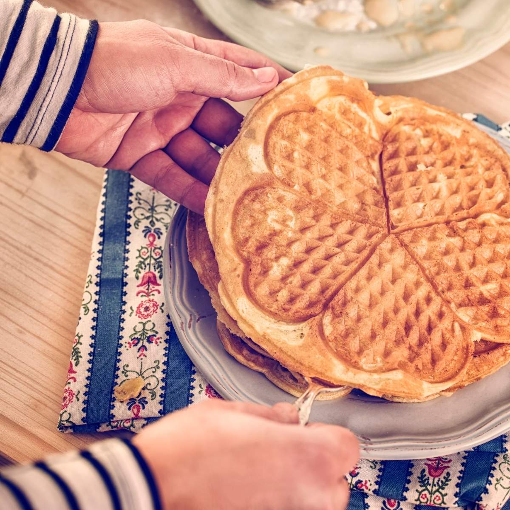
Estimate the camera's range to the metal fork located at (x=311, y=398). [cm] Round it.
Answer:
Depth: 37cm.
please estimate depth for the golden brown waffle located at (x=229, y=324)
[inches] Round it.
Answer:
I'd say 16in.
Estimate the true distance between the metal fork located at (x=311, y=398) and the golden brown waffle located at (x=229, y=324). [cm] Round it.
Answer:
approx 6cm
